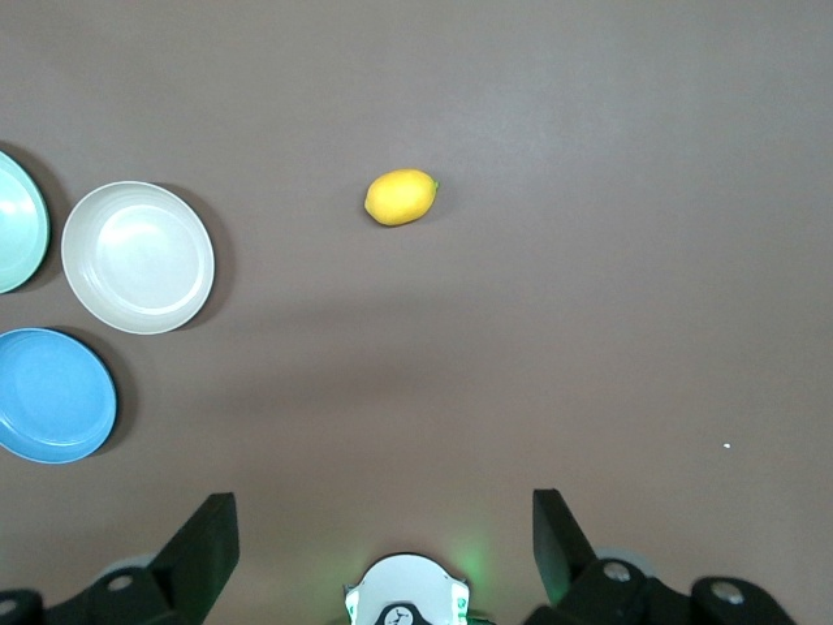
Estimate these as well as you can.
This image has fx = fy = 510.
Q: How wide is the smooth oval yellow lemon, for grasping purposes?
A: 0.08 m.
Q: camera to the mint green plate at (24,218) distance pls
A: 0.65 m.
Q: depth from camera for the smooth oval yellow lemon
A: 0.59 m.
